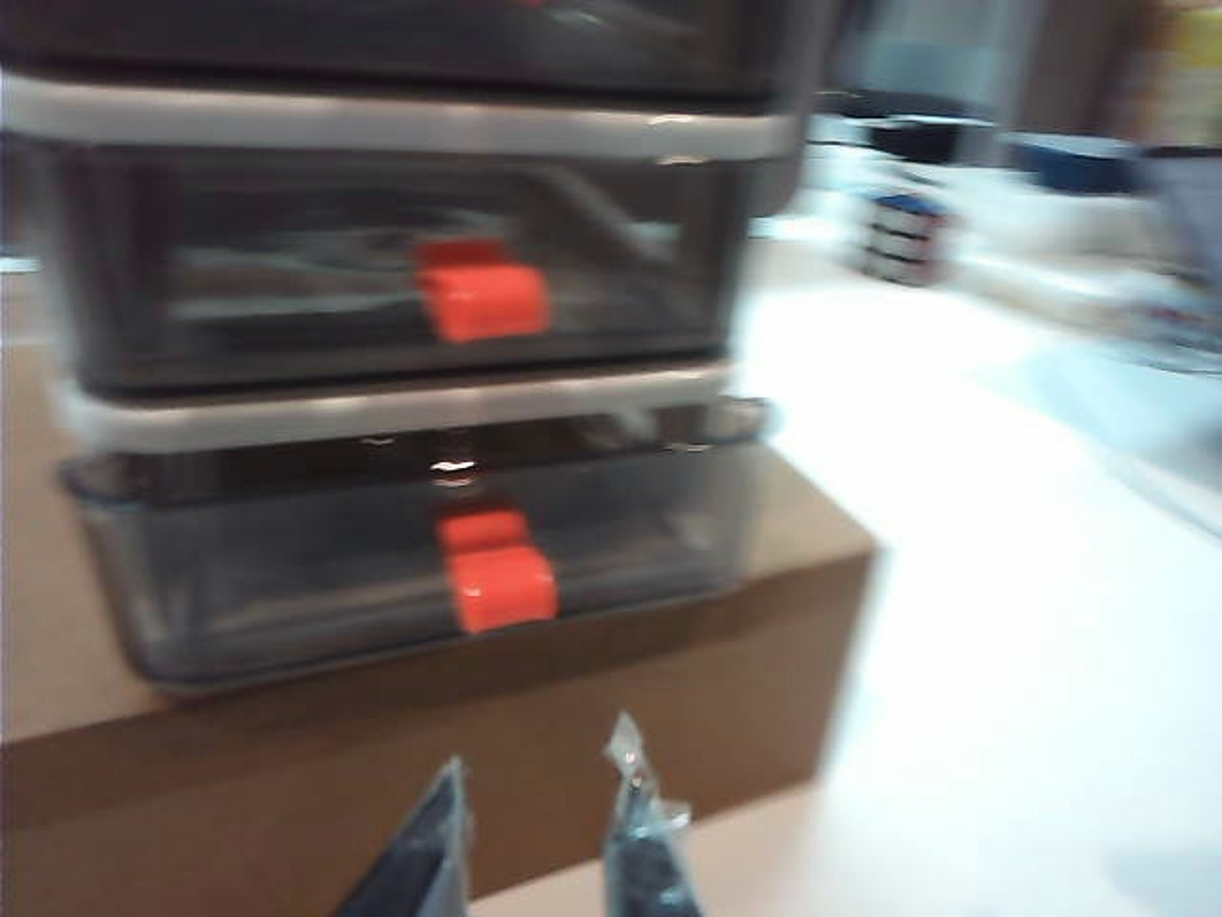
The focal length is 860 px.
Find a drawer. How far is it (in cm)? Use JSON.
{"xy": [422, 556], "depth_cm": 18.3}
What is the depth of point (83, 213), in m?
0.139
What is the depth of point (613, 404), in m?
0.191
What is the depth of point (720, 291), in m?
0.196
